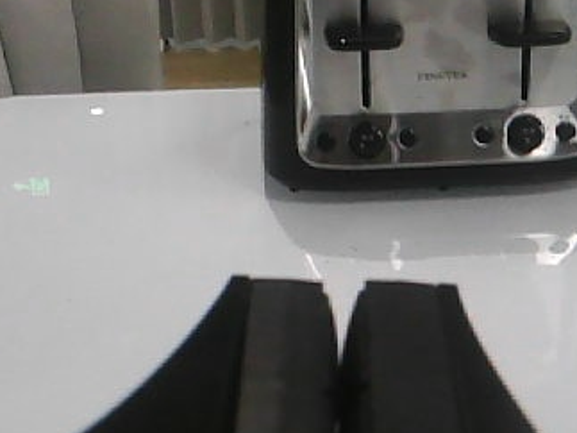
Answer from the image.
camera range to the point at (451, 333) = 103 millimeters
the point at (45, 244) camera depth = 610 millimeters
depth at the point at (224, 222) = 624 millimeters
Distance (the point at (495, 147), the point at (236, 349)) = 547 millimeters
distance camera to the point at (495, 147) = 621 millimeters
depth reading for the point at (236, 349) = 101 millimeters
